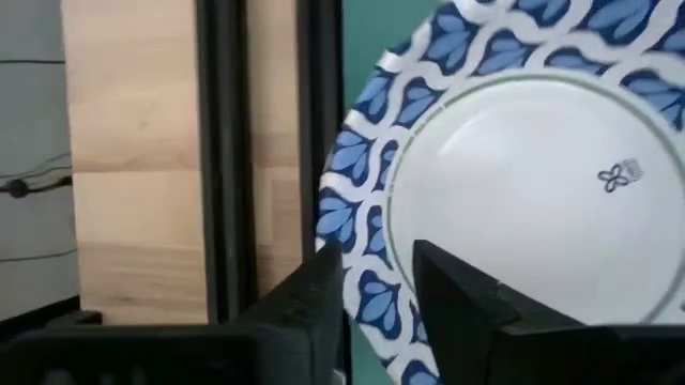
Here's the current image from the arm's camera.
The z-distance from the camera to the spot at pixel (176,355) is 0.036 m.
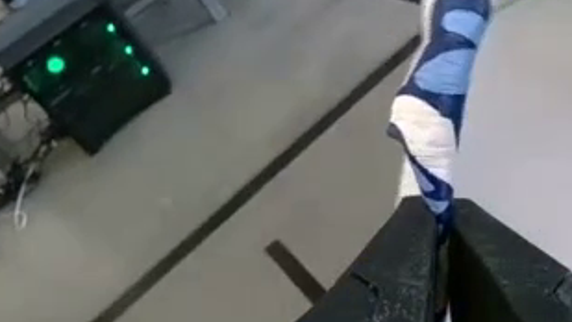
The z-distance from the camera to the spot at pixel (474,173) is 0.140 m.
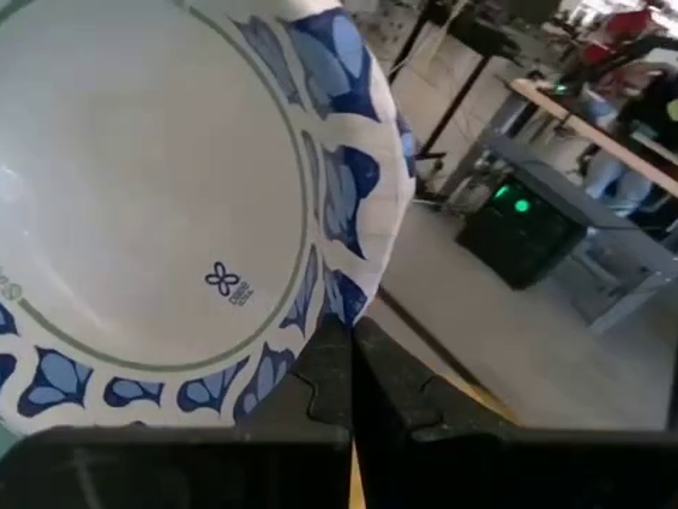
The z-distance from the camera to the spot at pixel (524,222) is 2.614 m.
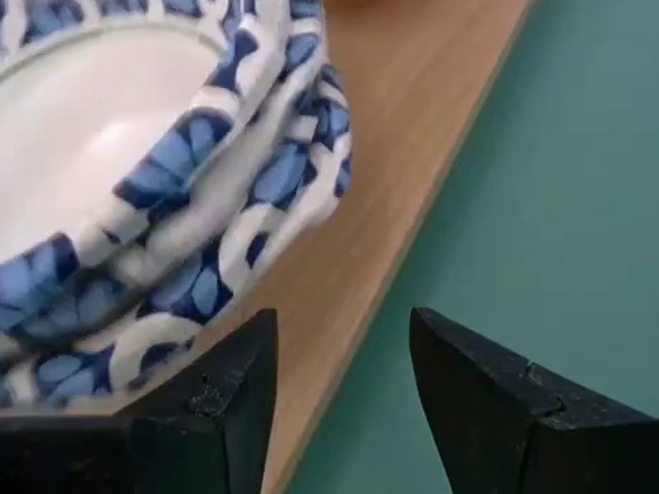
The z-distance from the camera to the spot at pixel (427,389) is 0.096 m.
